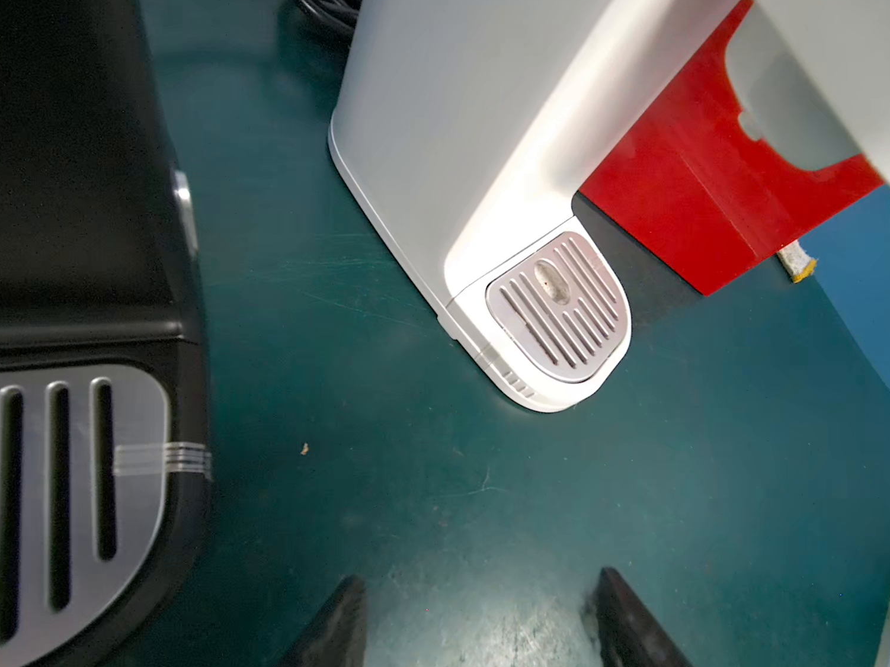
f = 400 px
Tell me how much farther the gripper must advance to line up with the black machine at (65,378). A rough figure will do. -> 31 millimeters
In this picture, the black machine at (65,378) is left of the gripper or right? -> left
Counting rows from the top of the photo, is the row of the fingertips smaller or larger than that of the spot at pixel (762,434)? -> larger
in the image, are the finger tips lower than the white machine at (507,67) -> yes
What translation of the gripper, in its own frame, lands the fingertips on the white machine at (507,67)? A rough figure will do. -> 9 millimeters right; 101 millimeters up; 85 millimeters forward
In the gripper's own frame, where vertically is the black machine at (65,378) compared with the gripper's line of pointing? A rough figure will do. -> 27 millimeters up
